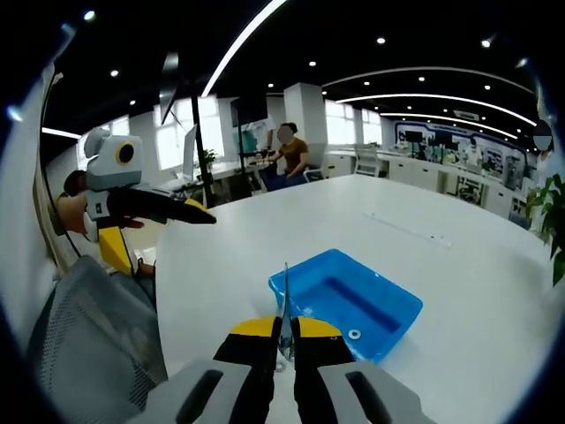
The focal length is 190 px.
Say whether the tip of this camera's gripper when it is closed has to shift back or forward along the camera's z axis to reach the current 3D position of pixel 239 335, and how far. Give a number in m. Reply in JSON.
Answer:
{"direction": "back", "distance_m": 0.051}

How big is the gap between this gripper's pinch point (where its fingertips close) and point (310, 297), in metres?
0.150

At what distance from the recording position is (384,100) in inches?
160.92

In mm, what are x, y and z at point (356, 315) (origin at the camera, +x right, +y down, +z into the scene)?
(97, 124, 220)

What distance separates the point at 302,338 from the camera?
75mm

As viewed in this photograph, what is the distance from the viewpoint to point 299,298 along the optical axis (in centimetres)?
26.3

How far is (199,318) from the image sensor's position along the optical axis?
9.24 inches

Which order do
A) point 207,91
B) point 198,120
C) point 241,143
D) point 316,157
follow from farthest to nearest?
1. point 207,91
2. point 316,157
3. point 241,143
4. point 198,120

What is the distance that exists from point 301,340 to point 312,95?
4.608m

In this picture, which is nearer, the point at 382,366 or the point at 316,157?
the point at 382,366

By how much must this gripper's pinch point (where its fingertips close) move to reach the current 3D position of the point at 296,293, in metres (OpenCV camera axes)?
(0.012, 0.041, 0.139)

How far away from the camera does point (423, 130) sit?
445.2 cm

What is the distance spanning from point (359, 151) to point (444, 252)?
2.799m

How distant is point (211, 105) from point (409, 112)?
6.085 meters

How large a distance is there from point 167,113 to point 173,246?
713 millimetres

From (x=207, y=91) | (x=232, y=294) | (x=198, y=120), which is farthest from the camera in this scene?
(x=207, y=91)

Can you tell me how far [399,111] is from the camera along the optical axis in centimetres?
464.6

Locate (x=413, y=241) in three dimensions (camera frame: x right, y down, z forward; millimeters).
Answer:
(307, 40, 369)

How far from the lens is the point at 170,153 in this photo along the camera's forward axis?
11.218 feet

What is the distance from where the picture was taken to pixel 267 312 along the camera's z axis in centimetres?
24.7

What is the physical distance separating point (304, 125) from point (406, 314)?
4.196m

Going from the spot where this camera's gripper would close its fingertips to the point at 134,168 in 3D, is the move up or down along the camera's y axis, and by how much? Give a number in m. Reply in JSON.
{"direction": "up", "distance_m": 0.132}

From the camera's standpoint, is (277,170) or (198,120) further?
(277,170)

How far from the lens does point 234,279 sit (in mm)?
318

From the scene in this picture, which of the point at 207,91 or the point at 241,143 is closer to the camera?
the point at 241,143

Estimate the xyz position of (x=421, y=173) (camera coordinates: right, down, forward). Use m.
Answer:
(1.794, -0.675, 1.912)

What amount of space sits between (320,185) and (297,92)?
374.2cm
